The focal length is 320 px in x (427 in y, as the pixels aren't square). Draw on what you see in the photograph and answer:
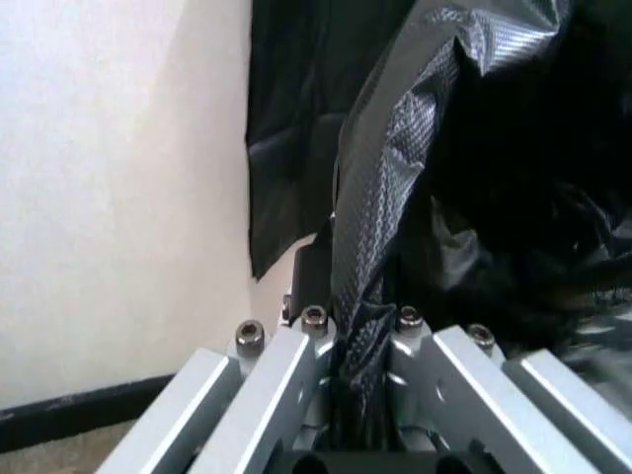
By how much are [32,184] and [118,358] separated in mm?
195

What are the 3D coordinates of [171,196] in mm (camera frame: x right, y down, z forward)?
(-159, -36, 353)

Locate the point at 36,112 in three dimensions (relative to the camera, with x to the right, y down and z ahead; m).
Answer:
(-0.251, -0.086, 0.283)

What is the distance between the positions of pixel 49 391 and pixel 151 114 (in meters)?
0.31

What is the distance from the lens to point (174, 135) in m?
0.33

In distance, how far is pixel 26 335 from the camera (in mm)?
359

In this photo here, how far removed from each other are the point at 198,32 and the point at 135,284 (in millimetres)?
231

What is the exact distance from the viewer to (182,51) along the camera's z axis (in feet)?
0.99

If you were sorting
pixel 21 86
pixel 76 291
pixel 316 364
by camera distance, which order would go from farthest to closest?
1. pixel 76 291
2. pixel 21 86
3. pixel 316 364

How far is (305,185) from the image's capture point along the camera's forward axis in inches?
14.13

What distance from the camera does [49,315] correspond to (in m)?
0.36

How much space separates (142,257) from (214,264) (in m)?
0.08

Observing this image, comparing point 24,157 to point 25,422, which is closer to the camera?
point 24,157

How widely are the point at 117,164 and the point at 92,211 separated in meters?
0.05

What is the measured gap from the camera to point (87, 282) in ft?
1.18

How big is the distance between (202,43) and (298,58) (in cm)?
9.4

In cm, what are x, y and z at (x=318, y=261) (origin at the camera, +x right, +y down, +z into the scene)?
(0.2, 0.6, 11.7)

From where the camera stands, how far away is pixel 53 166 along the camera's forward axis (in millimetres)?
305

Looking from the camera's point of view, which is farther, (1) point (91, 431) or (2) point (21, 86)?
(1) point (91, 431)

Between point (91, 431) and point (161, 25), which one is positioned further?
point (91, 431)

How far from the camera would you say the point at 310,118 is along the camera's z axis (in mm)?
335

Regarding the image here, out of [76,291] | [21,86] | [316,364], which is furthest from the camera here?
[76,291]

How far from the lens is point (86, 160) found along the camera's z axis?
0.31 m
